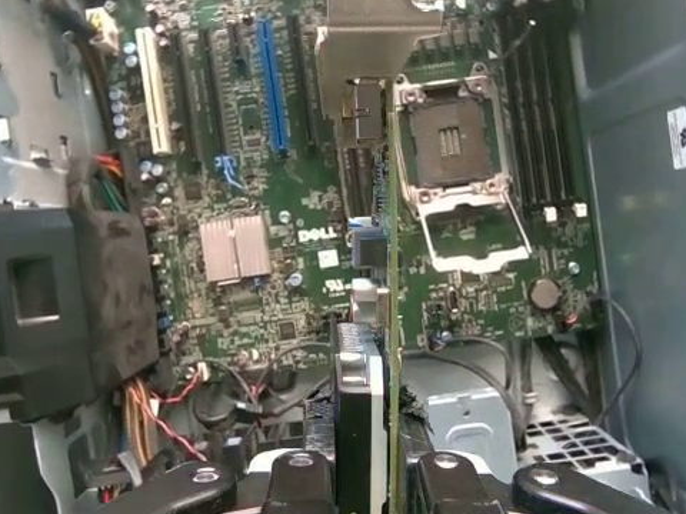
> need distance pixel (x=588, y=351) to pixel (x=20, y=170)
Use centimetres.
About 38.1cm.
> Is pixel (x=295, y=222) out past 20cm from the camera? Yes or no?
Yes.
> Please report the distance between the lens and pixel (x=542, y=217). Use centimetres.
That's 38.8cm.
> Between pixel (x=119, y=169) and pixel (x=20, y=170), which is further from where the shot was taken?
It would be pixel (x=119, y=169).
